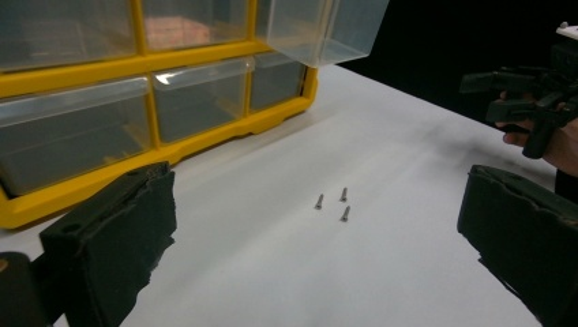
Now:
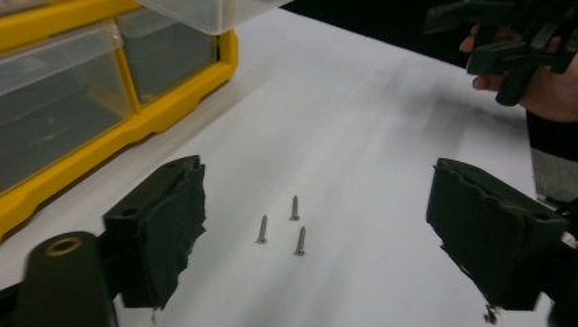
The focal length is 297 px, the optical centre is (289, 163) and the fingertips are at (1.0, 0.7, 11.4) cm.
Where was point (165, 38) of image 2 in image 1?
[268, 78]
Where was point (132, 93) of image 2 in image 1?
[247, 103]
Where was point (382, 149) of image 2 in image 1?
[417, 173]
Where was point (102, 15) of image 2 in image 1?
[248, 52]
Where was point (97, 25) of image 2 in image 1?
[244, 57]
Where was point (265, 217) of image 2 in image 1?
[322, 195]
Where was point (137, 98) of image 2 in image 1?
[248, 107]
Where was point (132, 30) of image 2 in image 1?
[260, 63]
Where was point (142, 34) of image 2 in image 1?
[265, 66]
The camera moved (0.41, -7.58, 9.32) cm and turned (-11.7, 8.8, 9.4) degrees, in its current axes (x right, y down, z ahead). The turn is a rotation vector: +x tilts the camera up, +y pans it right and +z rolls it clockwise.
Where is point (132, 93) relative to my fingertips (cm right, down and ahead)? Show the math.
In image 1: (247, 103)
Lens distortion: small
With the camera's turn undone = (247, 103) rotated by (11.7, -8.8, -9.4) degrees = (179, 45)
Parallax in y = 45 - 93 = -48 px
Pixels from centre = 45 - 163 = -118 px
Depth = (focal length * move down - pixels from centre * move ahead) / parallax = (297 * (-7.58) - (-118) * 9.32) / (-48) = (-2251.26 - (-1099.76)) / (-48) = -1151.5 / (-48) = 24.0 cm
Right of the camera = (x - centre x) * depth / focal length = (132 - 289) * 24.0 / 297 = -12.7 cm
Down from the camera = (y - centre y) * depth / focal length = (93 - 163) * 24.0 / 297 = -5.7 cm
Offset = (right, down, depth) - fingertips = (-12.7, -5.7, 24.0) - (1.0, 0.7, 11.4) = (-13.7, -6.4, 12.6) cm
Would closing now pinch that exact spot? no
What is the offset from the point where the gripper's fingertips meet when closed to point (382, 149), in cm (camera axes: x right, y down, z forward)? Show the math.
In image 1: (417, 173)
Lens distortion: small
With the camera's turn undone = (417, 173) rotated by (11.7, -8.8, -9.4) degrees = (363, 96)
Parallax in y = 96 - 149 = -53 px
Pixels from centre = 96 - 163 = -67 px
Depth = (focal length * move down - pixels from centre * move ahead) / parallax = (297 * (-7.58) - (-67) * 9.32) / (-53) = (-2251.26 - (-624.44)) / (-53) = -1626.82 / (-53) = 30.7 cm
Right of the camera = (x - centre x) * depth / focal length = (382 - 289) * 30.7 / 297 = 9.6 cm
Down from the camera = (y - centre y) * depth / focal length = (149 - 163) * 30.7 / 297 = -1.4 cm
Offset = (right, down, depth) - fingertips = (9.6, -1.4, 30.7) - (1.0, 0.7, 11.4) = (8.6, -2.1, 19.3) cm
Would closing now pinch that exact spot? no
